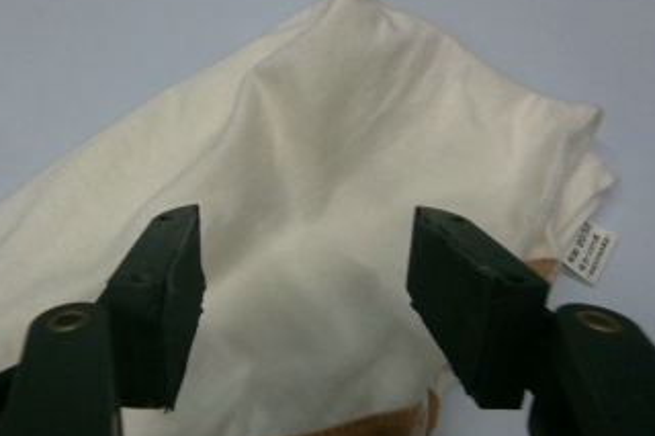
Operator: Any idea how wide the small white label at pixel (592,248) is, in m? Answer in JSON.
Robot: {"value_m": 0.011}
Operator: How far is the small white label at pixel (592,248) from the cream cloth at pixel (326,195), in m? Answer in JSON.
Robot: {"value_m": 0.085}
